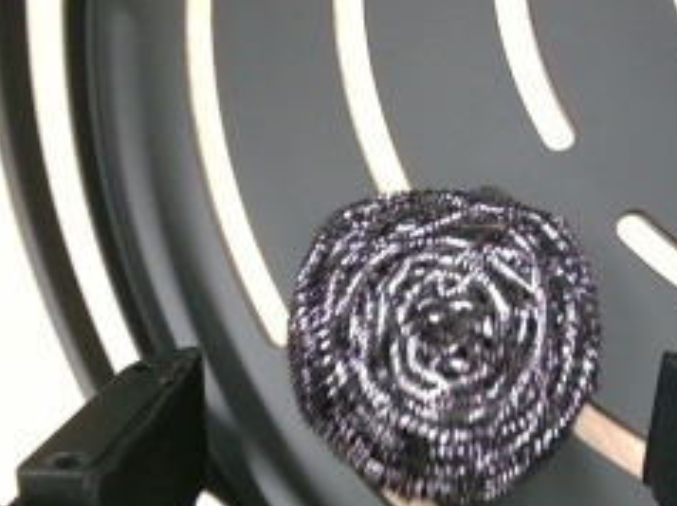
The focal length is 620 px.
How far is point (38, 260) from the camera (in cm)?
16.1
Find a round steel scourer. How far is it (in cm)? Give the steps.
Position in the image: (445, 331)
Edge pixels: (288, 345), (595, 345)
Size in the image = 595 - 288 = 307 px
Actual size ≈ 5.5 cm
Depth = focal length × actual size / size in the image = 620 × 5.5 / 307 = 11.1 cm
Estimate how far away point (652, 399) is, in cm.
13.8
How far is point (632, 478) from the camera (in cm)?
13.7
